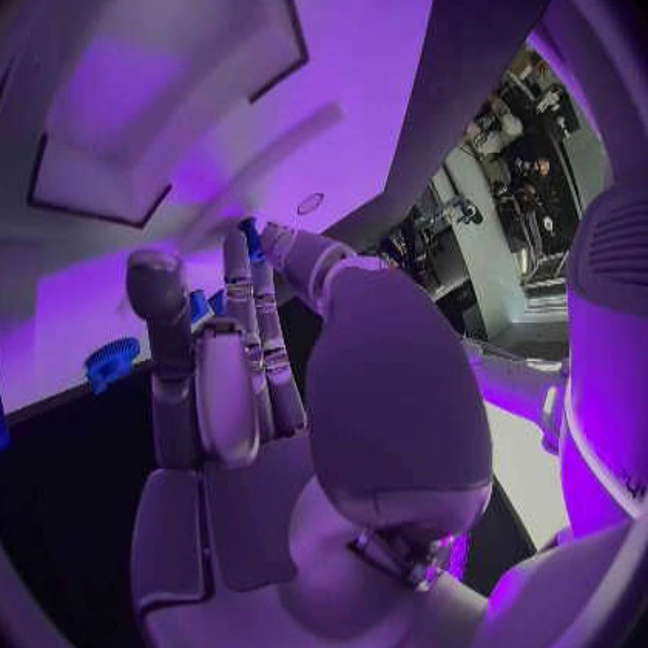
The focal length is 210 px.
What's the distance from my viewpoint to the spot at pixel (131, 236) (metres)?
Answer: around 0.066 m
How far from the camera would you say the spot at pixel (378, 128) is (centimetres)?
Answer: around 11.1 cm
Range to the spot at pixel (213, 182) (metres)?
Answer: around 0.076 m
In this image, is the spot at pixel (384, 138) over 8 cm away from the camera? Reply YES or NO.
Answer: YES
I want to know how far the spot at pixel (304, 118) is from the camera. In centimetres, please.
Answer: around 7.5 cm
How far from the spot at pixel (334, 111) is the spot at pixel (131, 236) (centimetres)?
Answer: around 10.8 cm
